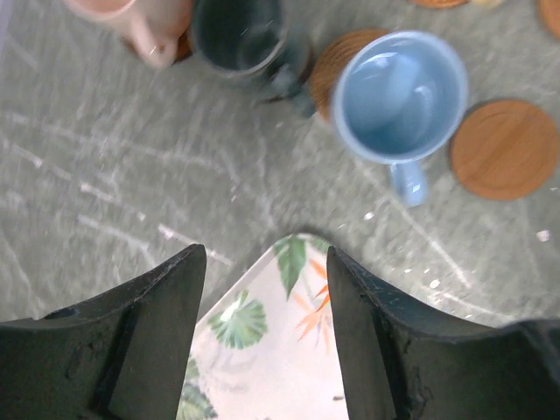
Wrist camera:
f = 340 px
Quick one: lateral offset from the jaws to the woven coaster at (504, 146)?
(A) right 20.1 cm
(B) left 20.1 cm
A
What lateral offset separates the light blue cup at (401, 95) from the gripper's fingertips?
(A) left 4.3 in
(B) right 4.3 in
B
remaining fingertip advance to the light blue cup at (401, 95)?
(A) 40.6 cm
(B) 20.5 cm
B
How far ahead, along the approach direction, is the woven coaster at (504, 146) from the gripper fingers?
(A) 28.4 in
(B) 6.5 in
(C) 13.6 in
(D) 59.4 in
B
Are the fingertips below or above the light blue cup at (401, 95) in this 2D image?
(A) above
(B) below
B
